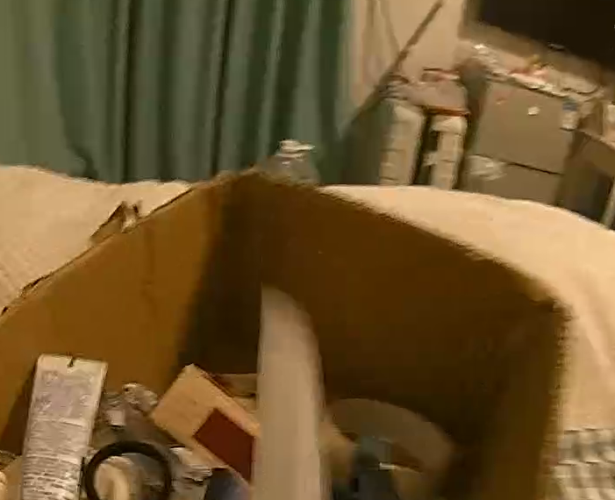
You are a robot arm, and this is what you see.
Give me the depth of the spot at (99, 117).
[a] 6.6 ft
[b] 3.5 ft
a
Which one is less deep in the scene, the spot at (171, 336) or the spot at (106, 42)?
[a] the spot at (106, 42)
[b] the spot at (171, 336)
b
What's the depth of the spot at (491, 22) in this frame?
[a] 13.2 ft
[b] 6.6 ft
b
